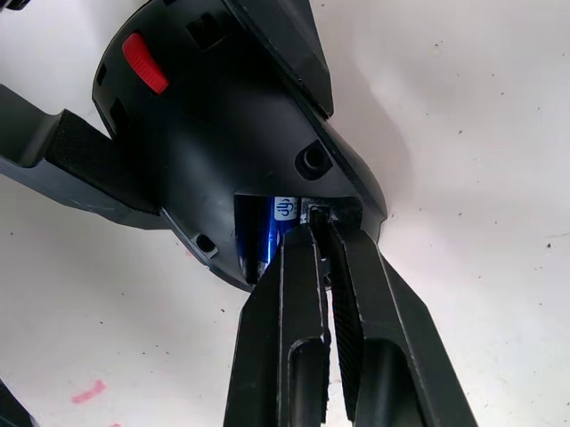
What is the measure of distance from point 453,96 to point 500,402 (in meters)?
0.112

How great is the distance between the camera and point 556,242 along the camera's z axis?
10.9cm

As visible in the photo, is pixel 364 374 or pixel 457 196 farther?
pixel 457 196

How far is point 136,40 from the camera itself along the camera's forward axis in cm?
9.5

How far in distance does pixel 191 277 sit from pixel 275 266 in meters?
0.061

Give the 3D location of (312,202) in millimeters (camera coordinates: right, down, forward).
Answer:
(8, -3, 102)

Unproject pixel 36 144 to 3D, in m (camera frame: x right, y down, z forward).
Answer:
(-0.060, -0.016, 0.083)

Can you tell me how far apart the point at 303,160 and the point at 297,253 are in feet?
0.079

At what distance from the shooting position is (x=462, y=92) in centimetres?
10.2

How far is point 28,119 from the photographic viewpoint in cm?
8.5

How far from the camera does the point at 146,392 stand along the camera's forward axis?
6.09 inches

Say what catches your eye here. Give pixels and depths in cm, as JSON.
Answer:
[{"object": "battery", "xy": [272, 233], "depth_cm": 10.5}]

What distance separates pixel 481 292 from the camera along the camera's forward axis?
11.7 centimetres

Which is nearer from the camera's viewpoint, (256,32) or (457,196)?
(256,32)

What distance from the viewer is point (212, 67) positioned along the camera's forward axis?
0.091 meters

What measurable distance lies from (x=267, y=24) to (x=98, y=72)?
6.3 centimetres

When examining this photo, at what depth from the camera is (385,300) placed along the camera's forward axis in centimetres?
6.5

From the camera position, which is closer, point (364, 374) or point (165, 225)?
point (364, 374)
